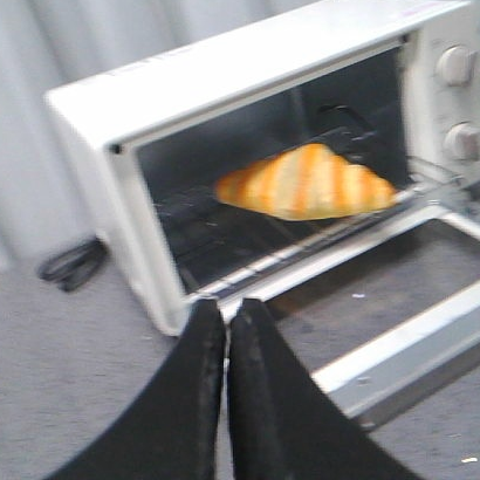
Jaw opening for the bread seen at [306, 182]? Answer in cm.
About 6.5 cm.
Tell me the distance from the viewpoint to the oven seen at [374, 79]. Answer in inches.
About 22.1 in.
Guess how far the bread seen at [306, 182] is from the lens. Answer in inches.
About 18.9 in.
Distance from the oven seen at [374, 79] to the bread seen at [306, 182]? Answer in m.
About 0.149 m.
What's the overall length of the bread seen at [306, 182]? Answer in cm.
About 14.8 cm.
